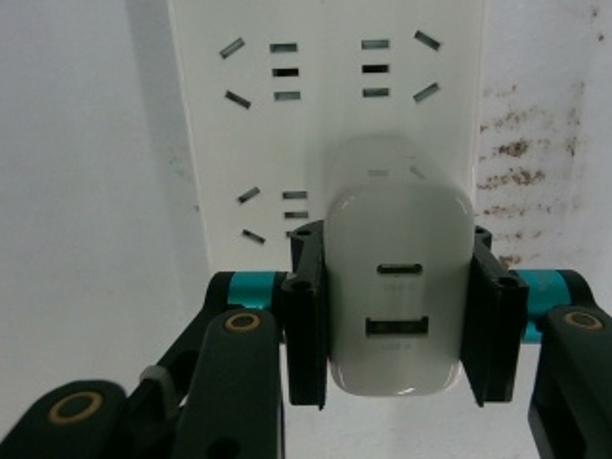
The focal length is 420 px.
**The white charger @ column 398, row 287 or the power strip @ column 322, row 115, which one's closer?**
the white charger

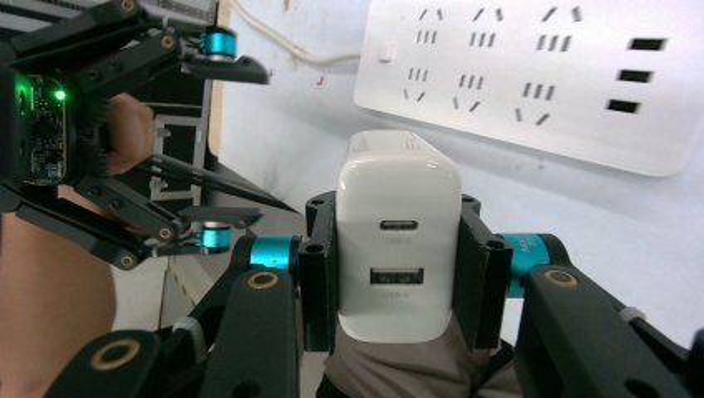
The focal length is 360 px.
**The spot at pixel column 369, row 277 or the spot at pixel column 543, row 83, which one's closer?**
the spot at pixel column 369, row 277

